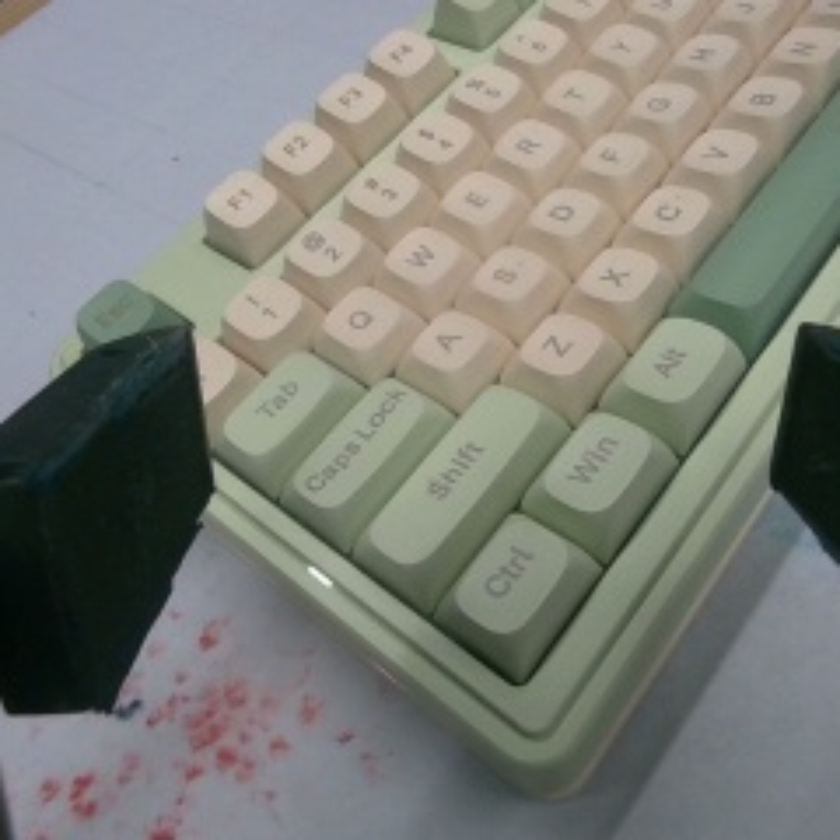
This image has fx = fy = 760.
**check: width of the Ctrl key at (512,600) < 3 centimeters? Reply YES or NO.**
YES

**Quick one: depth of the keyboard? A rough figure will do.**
The depth is 15 centimeters.

